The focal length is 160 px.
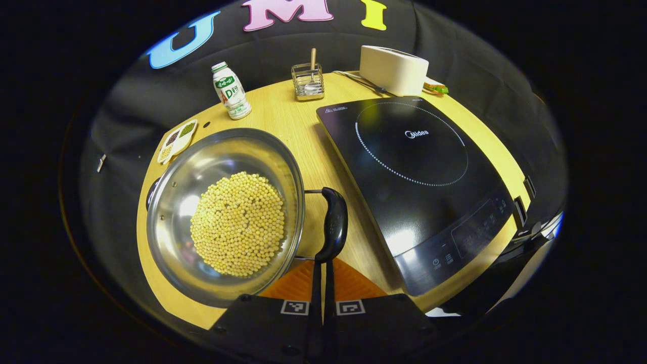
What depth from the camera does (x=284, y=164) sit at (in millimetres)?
195

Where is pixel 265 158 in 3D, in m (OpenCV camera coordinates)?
(-0.083, -0.044, 0.220)

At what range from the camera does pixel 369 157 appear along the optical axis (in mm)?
198

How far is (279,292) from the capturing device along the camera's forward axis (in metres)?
0.076

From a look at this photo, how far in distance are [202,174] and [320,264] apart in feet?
0.854

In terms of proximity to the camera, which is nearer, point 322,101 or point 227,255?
point 227,255

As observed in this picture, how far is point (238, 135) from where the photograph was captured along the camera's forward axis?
215mm

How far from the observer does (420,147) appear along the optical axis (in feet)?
0.659

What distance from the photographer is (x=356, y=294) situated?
0.241 ft

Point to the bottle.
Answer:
[230,91]

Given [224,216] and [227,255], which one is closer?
[227,255]

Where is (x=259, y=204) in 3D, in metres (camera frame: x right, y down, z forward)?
(-0.091, 0.031, 0.217)

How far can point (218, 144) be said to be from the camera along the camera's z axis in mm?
224

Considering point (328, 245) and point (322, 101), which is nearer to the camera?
point (328, 245)

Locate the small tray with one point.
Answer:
(176, 141)

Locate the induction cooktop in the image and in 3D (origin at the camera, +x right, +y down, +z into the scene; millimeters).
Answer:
(419, 172), at (123, -19, 180)

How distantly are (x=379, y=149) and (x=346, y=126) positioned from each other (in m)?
0.068

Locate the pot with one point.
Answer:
(172,202)

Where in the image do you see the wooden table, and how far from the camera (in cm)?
(288, 114), 35.2 cm

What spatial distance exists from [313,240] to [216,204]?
16.8 cm

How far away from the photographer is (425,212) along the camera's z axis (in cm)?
15.4

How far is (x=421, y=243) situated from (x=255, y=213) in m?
0.215
